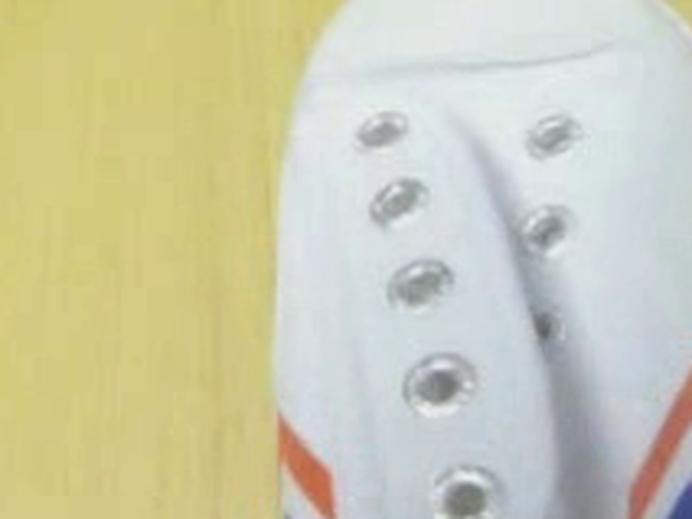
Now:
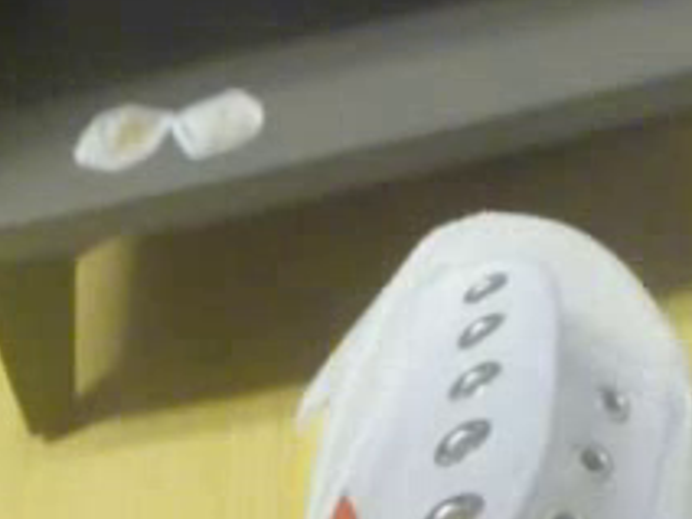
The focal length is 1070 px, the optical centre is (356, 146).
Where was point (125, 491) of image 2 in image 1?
[101, 0]
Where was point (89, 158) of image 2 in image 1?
out of view
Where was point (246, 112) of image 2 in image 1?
out of view
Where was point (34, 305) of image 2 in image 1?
out of view
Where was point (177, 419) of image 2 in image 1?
out of view
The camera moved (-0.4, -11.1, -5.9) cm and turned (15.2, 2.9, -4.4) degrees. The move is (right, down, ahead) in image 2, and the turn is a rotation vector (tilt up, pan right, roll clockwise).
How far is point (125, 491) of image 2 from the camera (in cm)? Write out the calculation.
In image 1: (101, 0)
Lens distortion: too large to triangulate
Estimated depth ≈ 34.3 cm
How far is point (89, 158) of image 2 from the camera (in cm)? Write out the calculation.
In image 1: out of view, so can't triangulate
Estimated depth ≈ 30.0 cm
